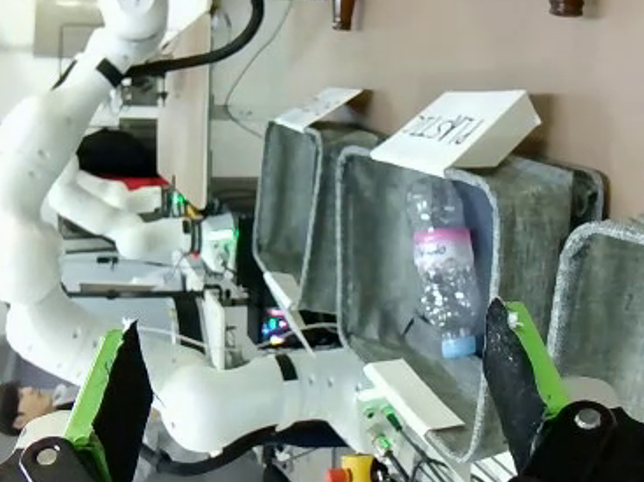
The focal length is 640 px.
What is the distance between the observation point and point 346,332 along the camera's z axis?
69.2cm

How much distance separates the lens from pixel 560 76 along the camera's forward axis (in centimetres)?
47.0

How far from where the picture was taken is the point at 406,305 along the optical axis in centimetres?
69.9

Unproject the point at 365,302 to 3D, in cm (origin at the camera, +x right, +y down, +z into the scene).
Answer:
(4.8, 6.8, 70.1)

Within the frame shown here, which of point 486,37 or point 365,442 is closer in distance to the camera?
point 486,37

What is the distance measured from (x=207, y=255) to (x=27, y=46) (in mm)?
4178

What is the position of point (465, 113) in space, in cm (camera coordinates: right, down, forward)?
(11.9, -10.4, 50.7)

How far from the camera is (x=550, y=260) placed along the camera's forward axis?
16.66 inches

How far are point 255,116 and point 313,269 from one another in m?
1.549

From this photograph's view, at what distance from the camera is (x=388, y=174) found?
0.664 metres

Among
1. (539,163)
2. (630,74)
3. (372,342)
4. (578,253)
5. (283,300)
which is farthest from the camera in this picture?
(283,300)

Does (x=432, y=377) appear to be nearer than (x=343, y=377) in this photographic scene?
Yes

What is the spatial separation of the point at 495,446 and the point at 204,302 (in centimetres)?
196.8

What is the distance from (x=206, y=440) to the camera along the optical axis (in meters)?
0.875

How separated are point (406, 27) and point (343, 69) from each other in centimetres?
18.4

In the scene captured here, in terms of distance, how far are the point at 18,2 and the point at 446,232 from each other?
18.526 feet

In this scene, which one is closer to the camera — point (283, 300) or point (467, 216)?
point (467, 216)

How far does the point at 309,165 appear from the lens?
0.953 metres

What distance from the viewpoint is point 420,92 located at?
680mm

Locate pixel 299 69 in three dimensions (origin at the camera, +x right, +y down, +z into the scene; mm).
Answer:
(-37, -288, 1042)

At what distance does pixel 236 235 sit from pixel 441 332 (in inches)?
61.03

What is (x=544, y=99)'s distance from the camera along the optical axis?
0.489 meters

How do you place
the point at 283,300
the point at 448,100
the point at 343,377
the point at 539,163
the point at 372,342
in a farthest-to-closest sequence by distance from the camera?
the point at 343,377
the point at 283,300
the point at 372,342
the point at 448,100
the point at 539,163
